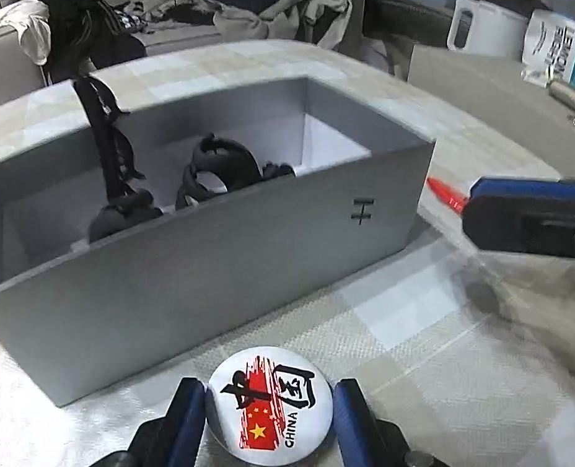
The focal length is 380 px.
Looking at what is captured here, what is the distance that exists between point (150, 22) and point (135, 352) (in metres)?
1.339

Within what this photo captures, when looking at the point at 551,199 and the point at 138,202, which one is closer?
the point at 551,199

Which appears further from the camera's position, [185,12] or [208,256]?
[185,12]

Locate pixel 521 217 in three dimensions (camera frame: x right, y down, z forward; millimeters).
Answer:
(69, -7, 98)

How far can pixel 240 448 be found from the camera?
0.103 metres

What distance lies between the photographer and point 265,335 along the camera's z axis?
0.494 feet

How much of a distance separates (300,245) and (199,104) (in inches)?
3.89

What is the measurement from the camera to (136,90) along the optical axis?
1.250 feet

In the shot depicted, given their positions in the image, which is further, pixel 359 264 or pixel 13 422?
pixel 359 264

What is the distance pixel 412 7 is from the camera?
1.680 m

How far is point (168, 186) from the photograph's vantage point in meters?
0.204

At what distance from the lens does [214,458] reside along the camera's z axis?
11.0 cm

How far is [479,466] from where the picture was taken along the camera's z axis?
0.109 m

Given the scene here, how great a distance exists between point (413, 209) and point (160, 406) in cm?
14.1

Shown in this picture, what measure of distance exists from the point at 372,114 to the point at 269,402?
5.59 inches

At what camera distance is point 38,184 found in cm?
15.6

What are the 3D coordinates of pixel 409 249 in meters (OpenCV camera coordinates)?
(0.065, 0.007, 0.197)

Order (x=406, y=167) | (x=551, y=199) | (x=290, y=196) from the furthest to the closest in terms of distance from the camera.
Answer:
(x=406, y=167) → (x=290, y=196) → (x=551, y=199)

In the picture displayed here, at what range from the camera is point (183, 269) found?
117 mm

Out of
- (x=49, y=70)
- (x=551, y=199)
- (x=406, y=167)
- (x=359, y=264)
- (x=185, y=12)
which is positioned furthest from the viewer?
(x=185, y=12)

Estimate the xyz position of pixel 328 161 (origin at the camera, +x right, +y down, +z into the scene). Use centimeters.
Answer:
(2.5, -4.3, 22.5)

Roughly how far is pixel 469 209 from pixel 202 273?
0.291 feet

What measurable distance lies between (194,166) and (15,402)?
130 millimetres
